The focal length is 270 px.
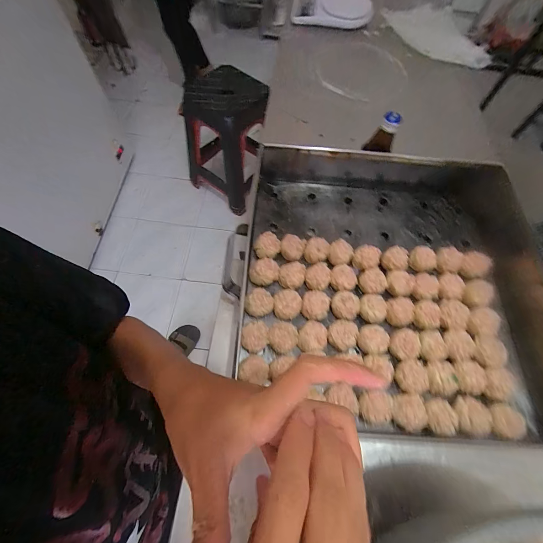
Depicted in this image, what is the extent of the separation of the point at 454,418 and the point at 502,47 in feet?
8.245

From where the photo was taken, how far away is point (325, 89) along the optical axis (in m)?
0.586

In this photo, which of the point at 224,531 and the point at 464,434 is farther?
the point at 464,434

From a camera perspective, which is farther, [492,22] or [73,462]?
[492,22]

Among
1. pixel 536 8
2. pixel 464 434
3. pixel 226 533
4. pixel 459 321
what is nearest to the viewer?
pixel 226 533

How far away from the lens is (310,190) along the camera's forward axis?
491 mm

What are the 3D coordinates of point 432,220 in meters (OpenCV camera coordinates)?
(0.281, -0.088, 0.479)

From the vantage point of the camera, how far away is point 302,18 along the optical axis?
0.655m

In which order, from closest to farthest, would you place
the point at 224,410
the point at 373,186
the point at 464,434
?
the point at 224,410 → the point at 464,434 → the point at 373,186

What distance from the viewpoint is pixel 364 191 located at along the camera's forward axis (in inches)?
19.21

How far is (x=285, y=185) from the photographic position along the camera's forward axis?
49.4 cm

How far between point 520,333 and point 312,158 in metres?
0.405

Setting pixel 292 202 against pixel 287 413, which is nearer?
pixel 287 413

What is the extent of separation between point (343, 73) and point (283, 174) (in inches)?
22.23

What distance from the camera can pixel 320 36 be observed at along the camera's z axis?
0.730 m

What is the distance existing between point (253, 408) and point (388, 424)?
230 millimetres

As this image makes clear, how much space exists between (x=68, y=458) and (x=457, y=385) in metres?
0.446

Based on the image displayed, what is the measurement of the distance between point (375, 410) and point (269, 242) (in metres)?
0.260

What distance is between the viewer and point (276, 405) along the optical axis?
0.570 ft

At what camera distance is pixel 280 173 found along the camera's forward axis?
1.541 feet

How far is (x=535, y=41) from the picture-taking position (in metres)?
1.435

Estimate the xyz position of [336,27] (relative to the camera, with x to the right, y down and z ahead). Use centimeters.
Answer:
(16.7, -62.7, 70.4)

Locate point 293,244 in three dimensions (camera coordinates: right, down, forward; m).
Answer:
(0.034, -0.042, 0.421)
